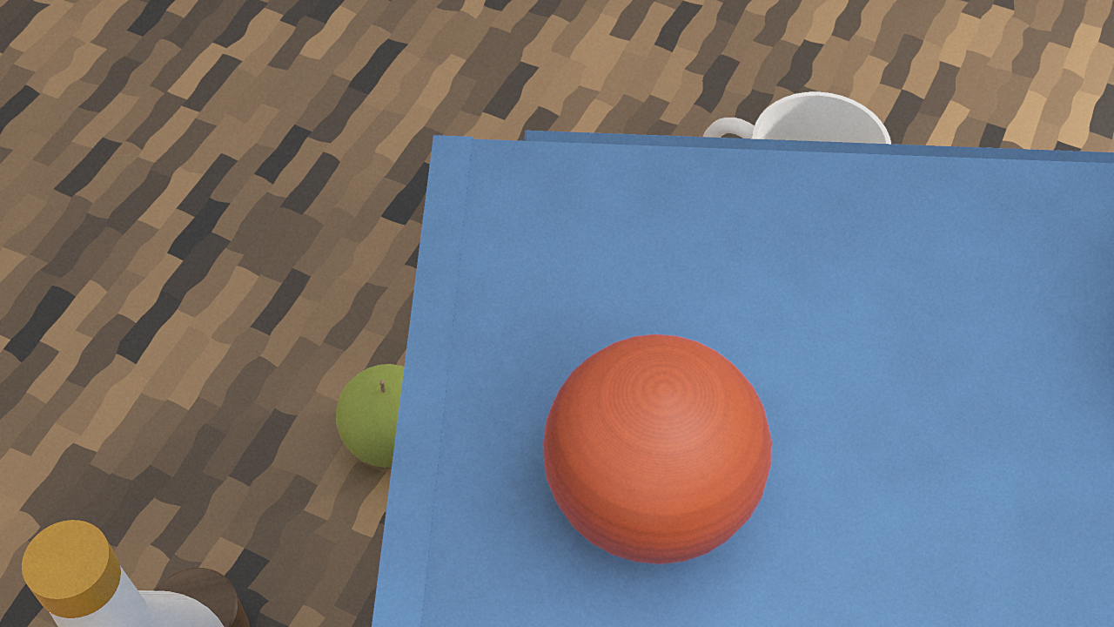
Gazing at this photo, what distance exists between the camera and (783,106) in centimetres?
88.6

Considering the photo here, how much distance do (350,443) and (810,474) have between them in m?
0.49

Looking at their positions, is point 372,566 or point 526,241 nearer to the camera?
point 526,241

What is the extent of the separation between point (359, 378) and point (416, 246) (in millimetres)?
146

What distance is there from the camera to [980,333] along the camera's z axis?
0.41m

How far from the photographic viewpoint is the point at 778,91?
1037 millimetres

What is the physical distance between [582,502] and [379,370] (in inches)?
20.14

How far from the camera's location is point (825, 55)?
1058 millimetres

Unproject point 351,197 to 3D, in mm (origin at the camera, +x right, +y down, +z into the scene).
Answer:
(-140, -79, 981)

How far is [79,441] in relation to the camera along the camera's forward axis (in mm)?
873

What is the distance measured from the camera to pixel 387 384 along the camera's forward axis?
831 mm

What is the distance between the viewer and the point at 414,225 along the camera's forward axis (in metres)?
0.97

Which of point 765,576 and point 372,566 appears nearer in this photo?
point 765,576

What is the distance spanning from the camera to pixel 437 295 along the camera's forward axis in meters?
0.42

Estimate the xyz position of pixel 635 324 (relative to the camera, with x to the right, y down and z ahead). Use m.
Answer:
(0.023, 0.003, 0.414)

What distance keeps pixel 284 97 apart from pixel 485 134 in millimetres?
149

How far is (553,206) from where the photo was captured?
0.44 meters

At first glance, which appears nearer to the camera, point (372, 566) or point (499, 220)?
point (499, 220)

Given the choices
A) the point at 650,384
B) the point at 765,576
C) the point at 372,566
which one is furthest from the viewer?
the point at 372,566

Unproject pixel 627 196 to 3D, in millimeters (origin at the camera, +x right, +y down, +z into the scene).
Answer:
(22, -36, 441)

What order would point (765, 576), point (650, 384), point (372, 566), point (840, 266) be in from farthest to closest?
1. point (372, 566)
2. point (840, 266)
3. point (765, 576)
4. point (650, 384)

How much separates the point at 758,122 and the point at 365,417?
0.29 metres

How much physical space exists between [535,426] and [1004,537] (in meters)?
0.13
